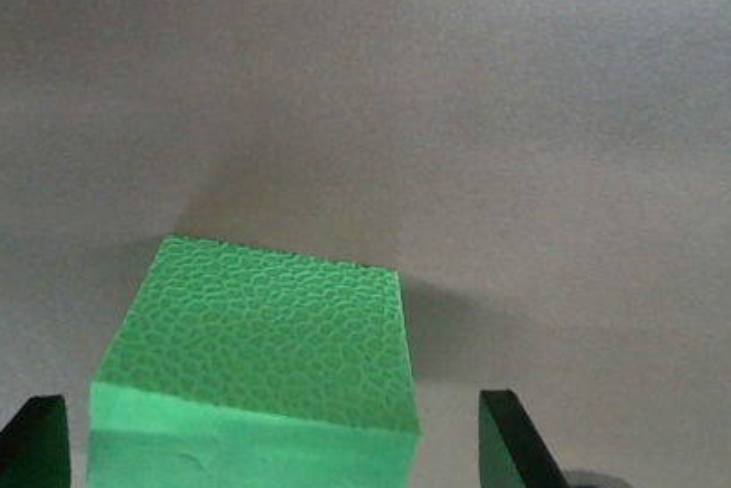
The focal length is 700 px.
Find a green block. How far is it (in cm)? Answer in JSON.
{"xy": [257, 429], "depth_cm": 12.3}
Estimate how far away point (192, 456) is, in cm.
12.6
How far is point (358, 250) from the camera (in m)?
0.177
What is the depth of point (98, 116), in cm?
16.8
